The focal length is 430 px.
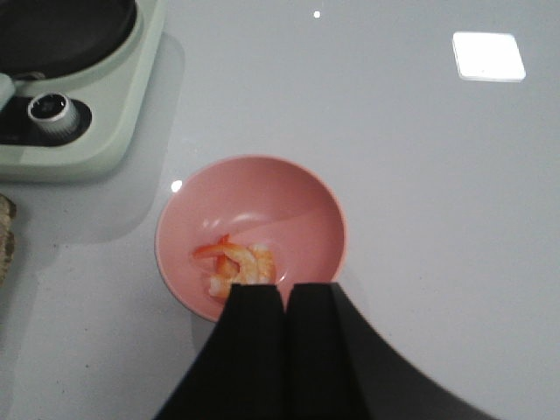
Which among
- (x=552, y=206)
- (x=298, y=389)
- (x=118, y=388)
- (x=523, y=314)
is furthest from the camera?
(x=552, y=206)

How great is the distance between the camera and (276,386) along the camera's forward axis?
0.076m

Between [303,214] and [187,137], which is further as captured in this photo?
[187,137]

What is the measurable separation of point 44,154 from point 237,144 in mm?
165

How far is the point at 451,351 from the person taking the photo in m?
0.323

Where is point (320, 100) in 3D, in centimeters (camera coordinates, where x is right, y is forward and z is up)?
(4.5, 44.8, 10.4)

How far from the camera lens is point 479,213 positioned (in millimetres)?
382

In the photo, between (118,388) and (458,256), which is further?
(458,256)

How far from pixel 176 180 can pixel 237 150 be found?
2.56 inches

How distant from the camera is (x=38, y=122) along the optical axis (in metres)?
0.331

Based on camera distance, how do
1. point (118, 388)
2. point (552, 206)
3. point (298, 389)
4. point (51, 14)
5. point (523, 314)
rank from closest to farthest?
point (298, 389) → point (118, 388) → point (523, 314) → point (552, 206) → point (51, 14)

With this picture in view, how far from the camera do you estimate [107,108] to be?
36.2cm

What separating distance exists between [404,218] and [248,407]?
0.330m

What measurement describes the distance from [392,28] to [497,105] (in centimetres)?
15.0

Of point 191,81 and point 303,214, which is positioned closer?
point 303,214

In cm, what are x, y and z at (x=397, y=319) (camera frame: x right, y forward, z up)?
(9.3, 33.4, -9.3)

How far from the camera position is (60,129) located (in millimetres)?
339

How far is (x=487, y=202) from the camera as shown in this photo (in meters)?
0.387

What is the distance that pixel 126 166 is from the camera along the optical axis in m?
0.405

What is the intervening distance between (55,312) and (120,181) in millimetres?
124

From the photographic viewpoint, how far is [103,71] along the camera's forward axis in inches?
15.10

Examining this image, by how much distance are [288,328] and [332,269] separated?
8.33 inches

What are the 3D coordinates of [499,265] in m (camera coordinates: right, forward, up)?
(0.182, 0.357, -0.054)
